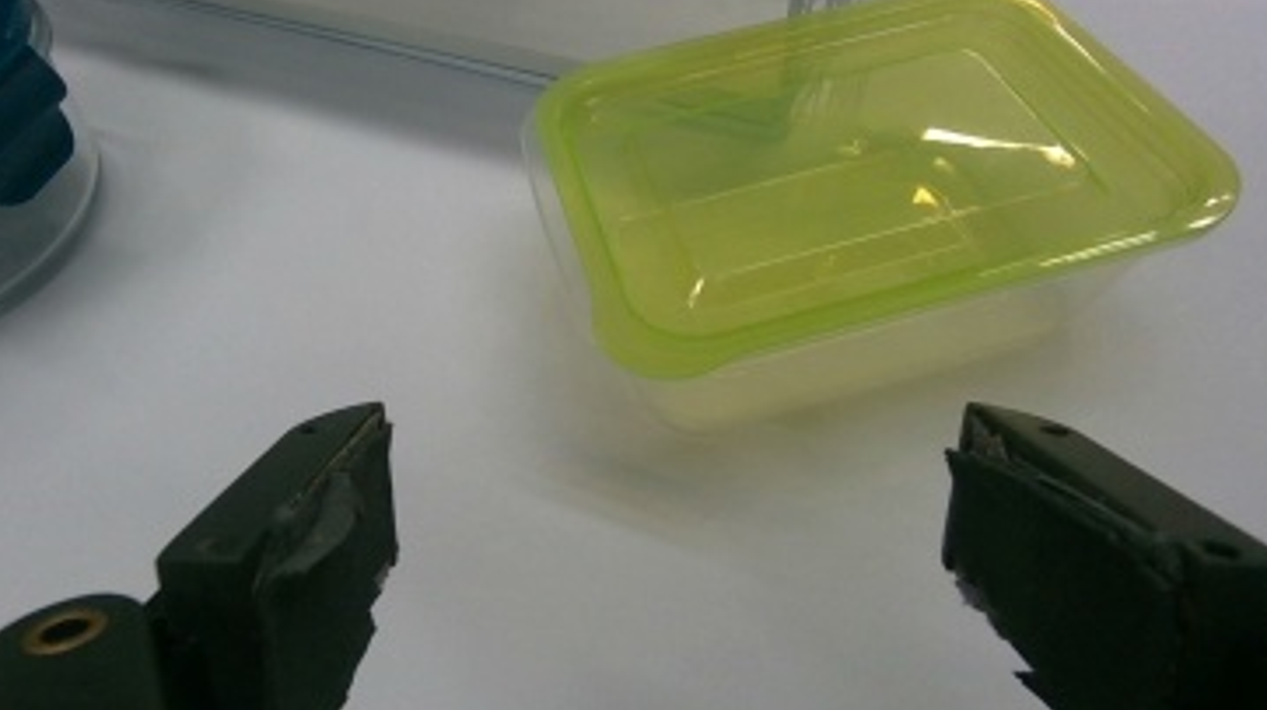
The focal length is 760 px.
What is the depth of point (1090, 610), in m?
0.073
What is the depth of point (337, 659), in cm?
7.9
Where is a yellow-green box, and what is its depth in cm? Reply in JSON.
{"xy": [862, 211], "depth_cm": 23.5}
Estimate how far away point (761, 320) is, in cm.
16.4
